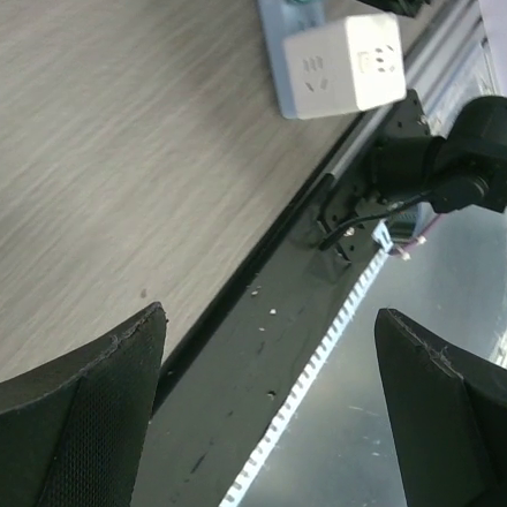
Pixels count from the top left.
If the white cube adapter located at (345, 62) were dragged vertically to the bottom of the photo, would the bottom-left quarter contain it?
no
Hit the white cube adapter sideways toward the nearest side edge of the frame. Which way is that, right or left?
right
